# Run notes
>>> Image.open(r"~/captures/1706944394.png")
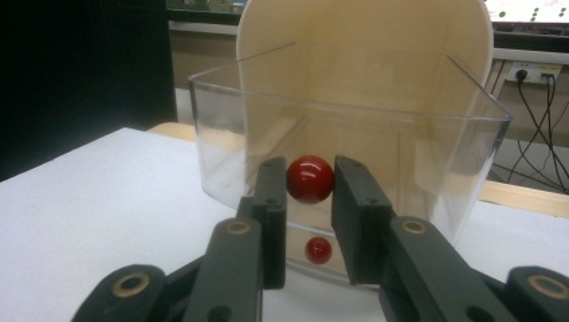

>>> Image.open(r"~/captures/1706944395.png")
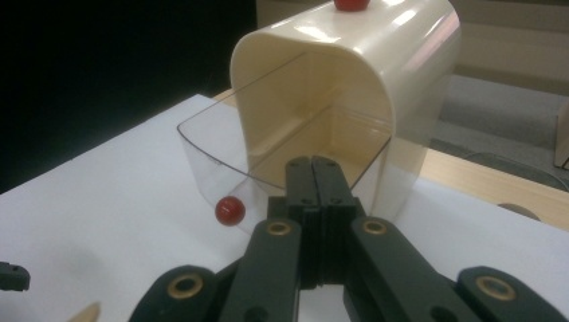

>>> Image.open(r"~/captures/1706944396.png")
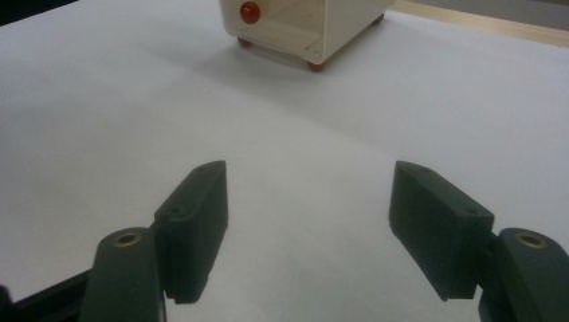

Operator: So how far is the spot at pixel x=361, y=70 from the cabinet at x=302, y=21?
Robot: 76 mm
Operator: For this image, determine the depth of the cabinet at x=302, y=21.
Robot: 241 mm
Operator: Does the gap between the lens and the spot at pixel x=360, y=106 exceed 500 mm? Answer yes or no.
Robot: no
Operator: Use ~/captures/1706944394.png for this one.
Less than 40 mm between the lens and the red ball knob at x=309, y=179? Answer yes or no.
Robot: no
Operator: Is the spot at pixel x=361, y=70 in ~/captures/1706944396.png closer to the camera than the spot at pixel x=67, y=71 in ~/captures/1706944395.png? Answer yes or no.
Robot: yes
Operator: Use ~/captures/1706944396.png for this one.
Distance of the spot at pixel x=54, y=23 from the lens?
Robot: 387 mm
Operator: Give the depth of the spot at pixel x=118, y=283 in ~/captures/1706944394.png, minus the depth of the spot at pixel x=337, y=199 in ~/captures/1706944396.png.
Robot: -129 mm
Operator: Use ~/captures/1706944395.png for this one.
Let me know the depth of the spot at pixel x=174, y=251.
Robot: 306 mm
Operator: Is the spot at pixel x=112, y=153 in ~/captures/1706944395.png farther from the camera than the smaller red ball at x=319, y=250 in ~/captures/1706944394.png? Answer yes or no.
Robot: yes
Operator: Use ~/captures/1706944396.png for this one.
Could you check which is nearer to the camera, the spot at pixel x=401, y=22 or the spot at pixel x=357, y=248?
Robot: the spot at pixel x=357, y=248
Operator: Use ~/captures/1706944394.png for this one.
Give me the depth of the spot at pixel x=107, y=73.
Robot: 1019 mm
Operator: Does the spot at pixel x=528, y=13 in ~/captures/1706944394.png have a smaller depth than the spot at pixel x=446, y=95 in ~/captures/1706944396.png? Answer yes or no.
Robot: no
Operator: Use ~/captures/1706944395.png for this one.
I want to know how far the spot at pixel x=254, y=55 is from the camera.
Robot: 218 mm
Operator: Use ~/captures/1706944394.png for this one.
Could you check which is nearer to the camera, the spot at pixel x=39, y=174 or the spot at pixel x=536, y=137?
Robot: the spot at pixel x=39, y=174
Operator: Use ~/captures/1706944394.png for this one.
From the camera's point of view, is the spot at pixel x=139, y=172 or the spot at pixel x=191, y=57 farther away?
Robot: the spot at pixel x=191, y=57
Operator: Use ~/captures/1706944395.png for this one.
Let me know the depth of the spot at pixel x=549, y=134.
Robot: 1562 mm
